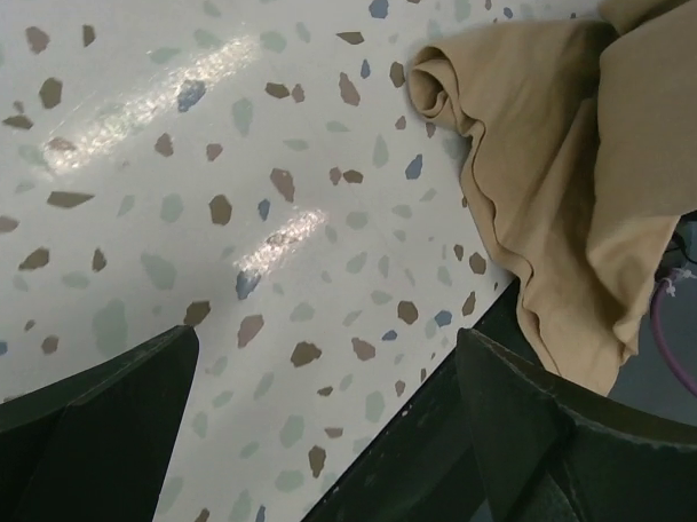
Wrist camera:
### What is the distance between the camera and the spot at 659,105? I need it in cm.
~28.0 cm

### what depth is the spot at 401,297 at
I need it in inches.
~11.8 in

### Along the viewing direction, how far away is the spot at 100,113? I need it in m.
~0.209 m

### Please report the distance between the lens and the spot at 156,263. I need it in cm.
~22.5 cm

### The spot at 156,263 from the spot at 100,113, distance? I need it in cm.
~7.5 cm

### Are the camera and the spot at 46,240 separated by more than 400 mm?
No

